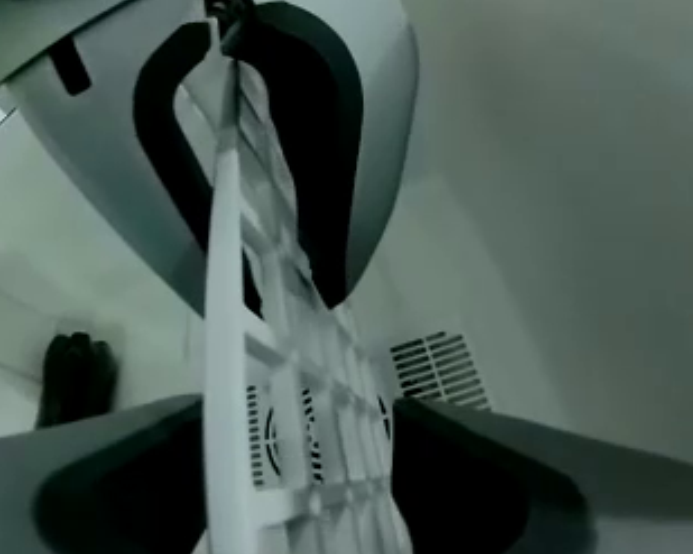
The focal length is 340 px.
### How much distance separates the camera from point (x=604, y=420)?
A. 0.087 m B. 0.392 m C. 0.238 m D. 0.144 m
D.

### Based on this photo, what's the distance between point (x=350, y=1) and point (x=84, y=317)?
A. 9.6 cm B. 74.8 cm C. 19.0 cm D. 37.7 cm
D.

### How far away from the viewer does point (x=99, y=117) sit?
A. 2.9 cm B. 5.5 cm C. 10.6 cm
B.

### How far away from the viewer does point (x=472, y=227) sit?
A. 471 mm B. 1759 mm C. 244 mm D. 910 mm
C.

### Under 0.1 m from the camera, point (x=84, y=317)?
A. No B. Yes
A.

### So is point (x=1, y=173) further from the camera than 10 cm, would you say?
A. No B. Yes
B.

